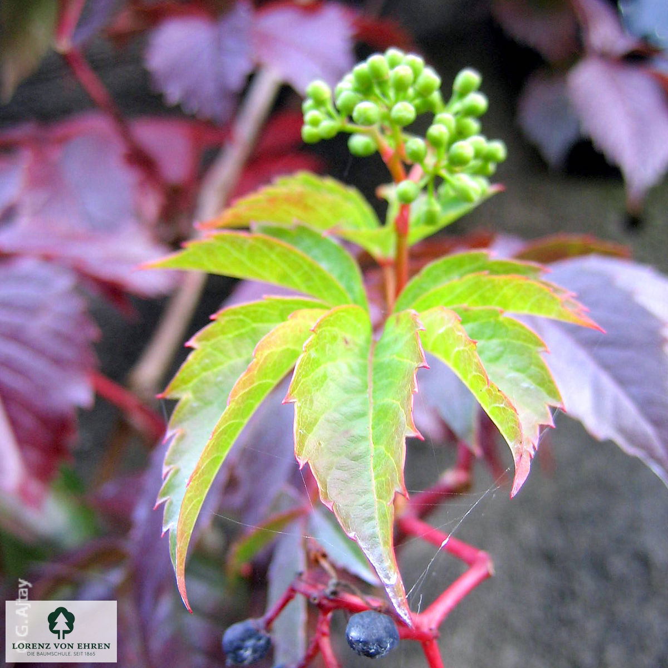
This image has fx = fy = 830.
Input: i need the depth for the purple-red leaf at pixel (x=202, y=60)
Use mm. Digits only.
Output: 184
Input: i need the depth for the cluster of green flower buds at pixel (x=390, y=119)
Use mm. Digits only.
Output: 117
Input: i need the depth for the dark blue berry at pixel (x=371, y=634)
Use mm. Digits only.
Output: 99
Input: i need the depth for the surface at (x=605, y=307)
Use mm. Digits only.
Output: 129
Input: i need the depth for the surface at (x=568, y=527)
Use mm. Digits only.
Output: 192
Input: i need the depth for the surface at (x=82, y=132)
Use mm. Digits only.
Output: 223
